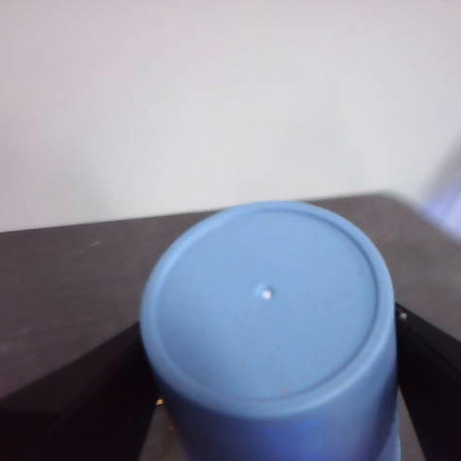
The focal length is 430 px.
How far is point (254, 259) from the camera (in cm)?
10.0
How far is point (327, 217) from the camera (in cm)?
10.6
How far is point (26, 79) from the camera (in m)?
0.553
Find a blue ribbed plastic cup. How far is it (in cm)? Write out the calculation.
Location: (268, 333)
Edges: (143, 337), (394, 329)
Size in the image = √((394 - 143)² + (337 - 329)²) = 251 px
True size ≈ 5.2 cm
Distance = focal length · true size / size in the image = 430 · 5.2 / 251 = 8.9 cm
